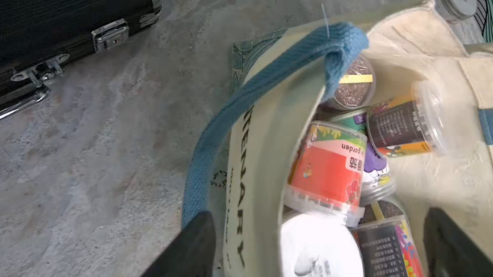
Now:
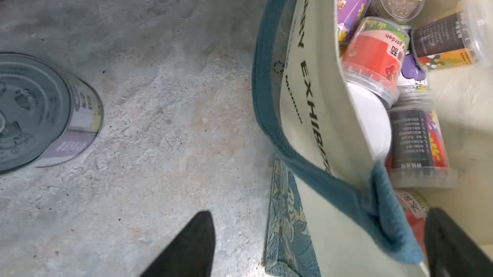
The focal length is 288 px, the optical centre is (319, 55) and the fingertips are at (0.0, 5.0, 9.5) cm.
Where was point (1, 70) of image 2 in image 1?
out of view
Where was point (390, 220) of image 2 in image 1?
out of view
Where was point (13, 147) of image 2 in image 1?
out of view
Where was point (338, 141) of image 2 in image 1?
out of view
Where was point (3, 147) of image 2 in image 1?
out of view
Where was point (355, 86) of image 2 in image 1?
[314, 218]
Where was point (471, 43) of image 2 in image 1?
[429, 131]
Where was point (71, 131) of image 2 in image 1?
out of view
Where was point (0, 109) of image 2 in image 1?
out of view
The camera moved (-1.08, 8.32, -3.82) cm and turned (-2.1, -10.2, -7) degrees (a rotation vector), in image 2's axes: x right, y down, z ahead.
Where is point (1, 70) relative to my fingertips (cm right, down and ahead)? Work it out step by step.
Match in image 1: out of view, so can't triangulate
Depth ≈ 18.7 cm
Right of the camera ≈ -20.8 cm
Down from the camera ≈ 0.9 cm
Offset = (right, down, depth) - fingertips = (-20.8, 0.9, 18.7) - (0.0, 5.0, 9.5) = (-20.8, -4.1, 9.2) cm
Between the fingers? no
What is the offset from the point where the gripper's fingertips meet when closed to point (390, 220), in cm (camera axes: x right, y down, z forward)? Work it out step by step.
Match in image 1: out of view, so can't triangulate
Depth ≈ 10.6 cm
Right of the camera ≈ 2.6 cm
Down from the camera ≈ 5.7 cm
Offset = (right, down, depth) - fingertips = (2.6, 5.7, 10.6) - (0.0, 5.0, 9.5) = (2.6, 0.7, 1.1) cm
Between the fingers? maybe
